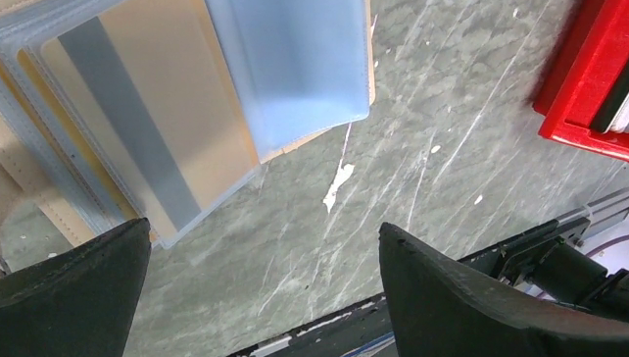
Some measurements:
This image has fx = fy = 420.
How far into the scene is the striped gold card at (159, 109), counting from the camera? 14.1 centimeters
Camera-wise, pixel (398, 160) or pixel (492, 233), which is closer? pixel (398, 160)
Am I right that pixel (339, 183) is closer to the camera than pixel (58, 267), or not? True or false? false
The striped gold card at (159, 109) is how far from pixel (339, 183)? 13.3 centimeters
